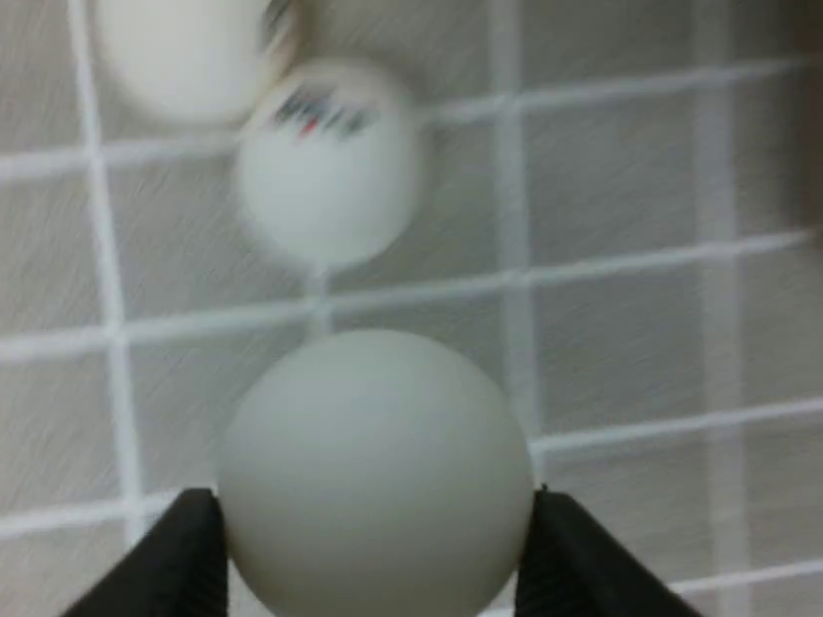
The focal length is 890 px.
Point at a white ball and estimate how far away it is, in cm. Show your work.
Location: (375, 461)
Edges: (225, 519), (529, 461)
Span in the image = √((529 − 225)² + (519 − 461)²) = 309 px
Real span ≈ 3.8 cm
Depth = focal length × real span / span in the image = 890 × 3.8 / 309 = 10.9 cm
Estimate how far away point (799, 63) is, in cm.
21.4
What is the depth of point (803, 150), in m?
0.217
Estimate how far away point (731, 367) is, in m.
0.221
